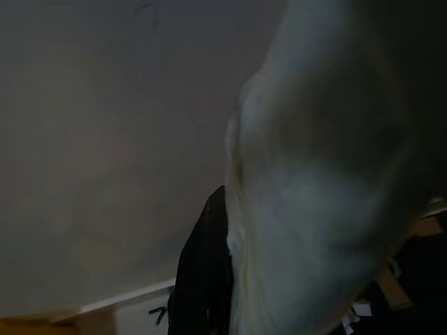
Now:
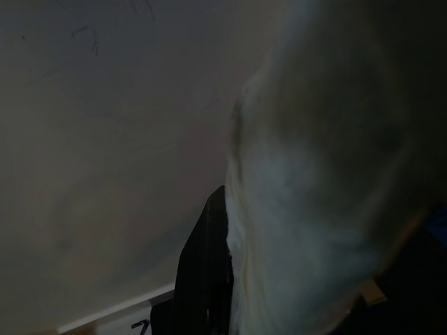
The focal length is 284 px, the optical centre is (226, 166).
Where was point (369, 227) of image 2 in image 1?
on the gripper
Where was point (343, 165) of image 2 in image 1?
moved
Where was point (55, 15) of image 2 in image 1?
out of view
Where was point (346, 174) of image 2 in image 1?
moved
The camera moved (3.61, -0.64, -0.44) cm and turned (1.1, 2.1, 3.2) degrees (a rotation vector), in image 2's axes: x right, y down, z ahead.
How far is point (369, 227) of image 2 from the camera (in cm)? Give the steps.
Match in image 1: it moves with the camera, so can't triangulate
Depth by eye ≈ 8.6 cm
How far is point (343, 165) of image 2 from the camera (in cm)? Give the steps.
Match in image 1: it moved, so can't triangulate
Depth by eye ≈ 9.1 cm
